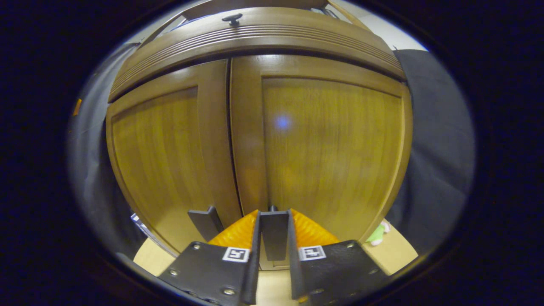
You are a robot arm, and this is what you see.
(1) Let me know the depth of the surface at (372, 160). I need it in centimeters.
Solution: 17.1 cm
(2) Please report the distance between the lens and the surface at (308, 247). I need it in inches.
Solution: 2.7 in
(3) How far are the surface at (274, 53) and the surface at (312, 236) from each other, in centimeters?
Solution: 21.4 cm
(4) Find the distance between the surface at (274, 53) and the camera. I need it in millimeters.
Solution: 114 mm
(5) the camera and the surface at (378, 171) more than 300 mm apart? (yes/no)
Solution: no
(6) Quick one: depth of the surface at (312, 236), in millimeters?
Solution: 93 mm
